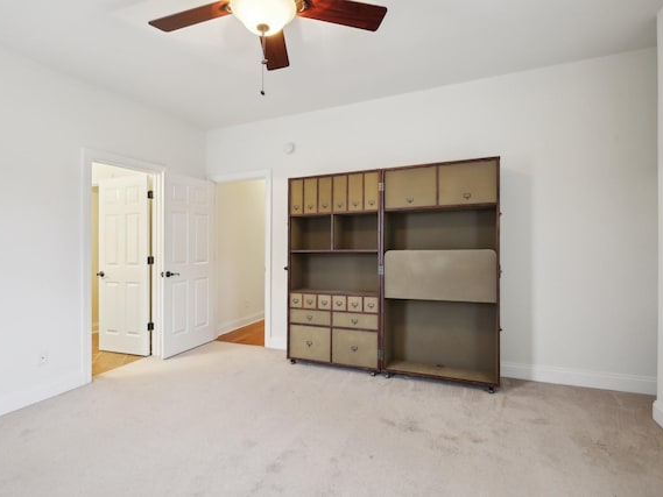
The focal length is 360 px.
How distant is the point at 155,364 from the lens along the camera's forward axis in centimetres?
365

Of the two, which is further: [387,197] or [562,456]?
[387,197]

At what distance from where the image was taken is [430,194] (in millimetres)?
3137

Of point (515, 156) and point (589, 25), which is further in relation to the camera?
point (515, 156)

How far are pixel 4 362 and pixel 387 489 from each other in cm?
286

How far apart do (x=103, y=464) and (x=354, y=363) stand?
2.09 metres

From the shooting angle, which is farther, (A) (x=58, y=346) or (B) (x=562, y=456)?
(A) (x=58, y=346)

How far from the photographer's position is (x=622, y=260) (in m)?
3.01

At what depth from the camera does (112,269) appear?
4.12m

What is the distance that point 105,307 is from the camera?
164 inches

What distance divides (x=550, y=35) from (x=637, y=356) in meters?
2.63

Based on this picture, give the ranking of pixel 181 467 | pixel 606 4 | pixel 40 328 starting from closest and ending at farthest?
pixel 181 467
pixel 606 4
pixel 40 328

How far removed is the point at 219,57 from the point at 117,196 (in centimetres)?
222

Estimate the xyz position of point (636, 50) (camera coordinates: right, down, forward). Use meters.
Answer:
(2.46, -1.60, 2.96)

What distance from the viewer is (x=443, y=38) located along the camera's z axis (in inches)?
106

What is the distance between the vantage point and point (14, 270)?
2.65 metres

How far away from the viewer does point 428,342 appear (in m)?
3.43

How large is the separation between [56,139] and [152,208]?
118 cm

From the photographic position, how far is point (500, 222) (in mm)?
3253

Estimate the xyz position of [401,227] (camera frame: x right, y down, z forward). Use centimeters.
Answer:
(69, -21, 354)

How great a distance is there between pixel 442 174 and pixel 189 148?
3086 millimetres

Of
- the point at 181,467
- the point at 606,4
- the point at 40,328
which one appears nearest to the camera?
the point at 181,467

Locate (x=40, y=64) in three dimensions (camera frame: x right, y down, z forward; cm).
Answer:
(-239, -151, 285)
